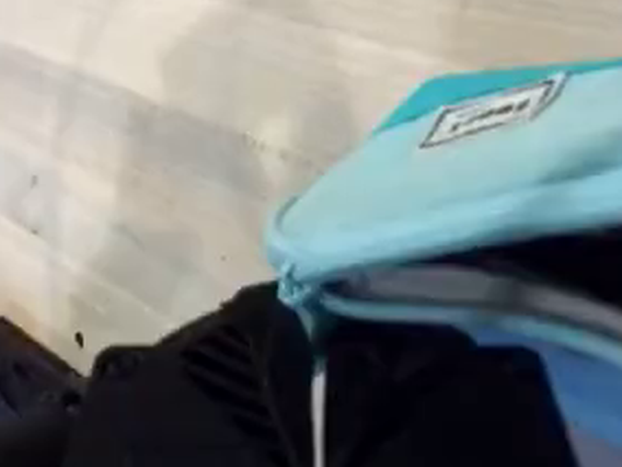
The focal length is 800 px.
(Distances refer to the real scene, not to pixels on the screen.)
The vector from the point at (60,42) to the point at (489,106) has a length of 24 cm.
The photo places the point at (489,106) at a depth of 20 cm.
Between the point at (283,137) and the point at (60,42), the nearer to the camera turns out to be the point at (283,137).
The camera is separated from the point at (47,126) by 39 cm.
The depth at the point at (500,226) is 16 cm.
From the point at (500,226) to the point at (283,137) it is 14 cm.
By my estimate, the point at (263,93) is 29 cm from the camera.
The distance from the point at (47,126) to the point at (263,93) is 15 cm.
